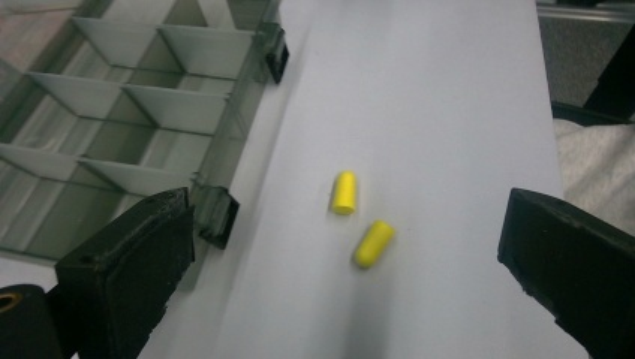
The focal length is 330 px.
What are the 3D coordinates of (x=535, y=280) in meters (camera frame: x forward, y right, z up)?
(0.079, 0.053, -0.025)

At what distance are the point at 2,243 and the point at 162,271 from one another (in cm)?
18.9

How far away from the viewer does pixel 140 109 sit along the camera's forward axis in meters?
0.20

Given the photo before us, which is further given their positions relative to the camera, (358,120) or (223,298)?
(358,120)

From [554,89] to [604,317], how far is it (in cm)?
121.4

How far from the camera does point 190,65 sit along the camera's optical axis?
0.23 metres

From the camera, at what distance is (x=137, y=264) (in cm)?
6.4

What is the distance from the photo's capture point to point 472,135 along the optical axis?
0.20 meters

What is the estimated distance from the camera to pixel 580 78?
40.46 inches

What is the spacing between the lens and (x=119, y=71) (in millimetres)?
244

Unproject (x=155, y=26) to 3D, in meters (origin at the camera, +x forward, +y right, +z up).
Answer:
(0.203, -0.102, 0.097)

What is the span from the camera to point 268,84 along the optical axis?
0.757ft

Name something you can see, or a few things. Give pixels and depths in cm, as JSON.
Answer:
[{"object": "box", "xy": [135, 112], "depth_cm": 19.5}]

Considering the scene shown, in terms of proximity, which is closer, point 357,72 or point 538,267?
point 538,267

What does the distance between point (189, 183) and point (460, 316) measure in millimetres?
151

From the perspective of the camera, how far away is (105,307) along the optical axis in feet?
0.18

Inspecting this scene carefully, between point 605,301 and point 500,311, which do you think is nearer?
point 605,301

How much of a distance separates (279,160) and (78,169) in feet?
0.34
